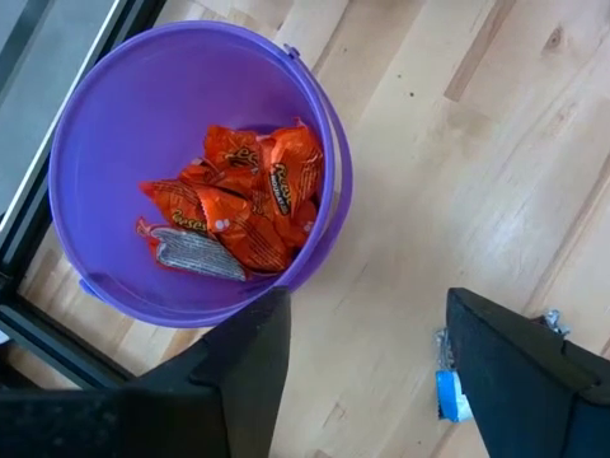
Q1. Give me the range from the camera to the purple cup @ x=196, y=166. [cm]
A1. 29.6

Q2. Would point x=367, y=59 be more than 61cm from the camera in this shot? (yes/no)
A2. No

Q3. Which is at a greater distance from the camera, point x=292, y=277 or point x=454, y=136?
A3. point x=454, y=136

